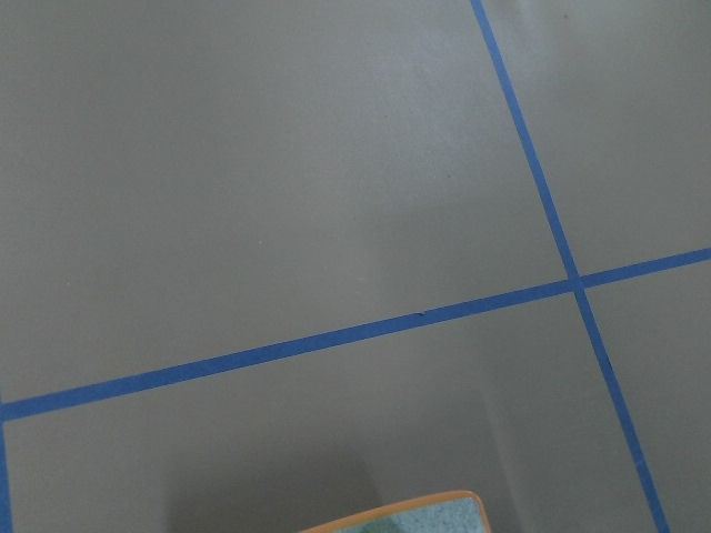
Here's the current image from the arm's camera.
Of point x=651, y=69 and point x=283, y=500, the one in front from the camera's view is point x=283, y=500.
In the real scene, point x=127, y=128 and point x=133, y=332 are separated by 0.14 m, point to point.
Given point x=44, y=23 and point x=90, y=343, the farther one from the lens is point x=44, y=23.
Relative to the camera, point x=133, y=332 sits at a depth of 0.32 m.
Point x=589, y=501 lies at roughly 0.36 m from the camera.
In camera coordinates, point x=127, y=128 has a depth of 0.36 m.
